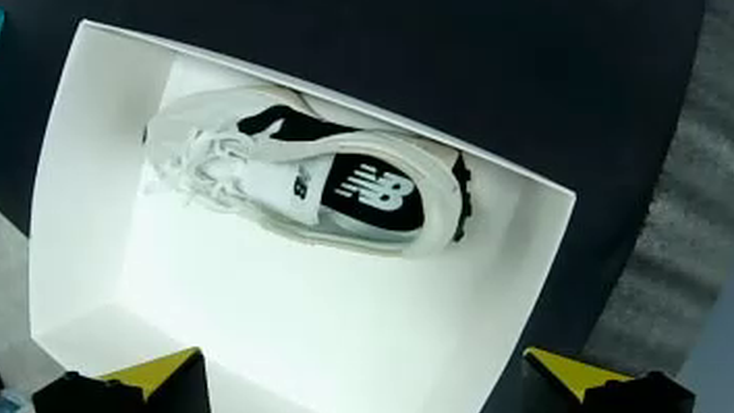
Q: Rotate the picture 90 degrees anticlockwise: which edge, top or bottom, is the sneaker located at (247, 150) now closer to?
A: bottom
Q: Is the claim 'the sneaker is not on the right side of the photo' correct?
A: yes
